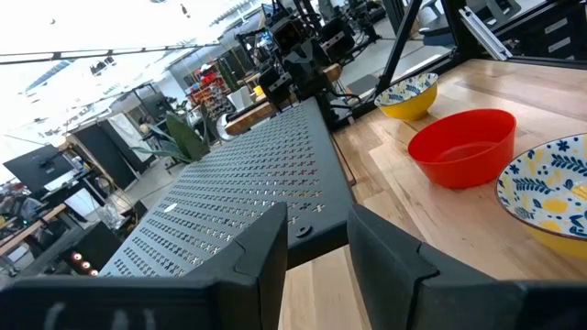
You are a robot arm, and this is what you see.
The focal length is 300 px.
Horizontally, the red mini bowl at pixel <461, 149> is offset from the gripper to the right.
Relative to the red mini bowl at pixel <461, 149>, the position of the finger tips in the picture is lower.
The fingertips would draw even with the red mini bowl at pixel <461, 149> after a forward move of 12 in.
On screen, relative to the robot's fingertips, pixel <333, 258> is lower.
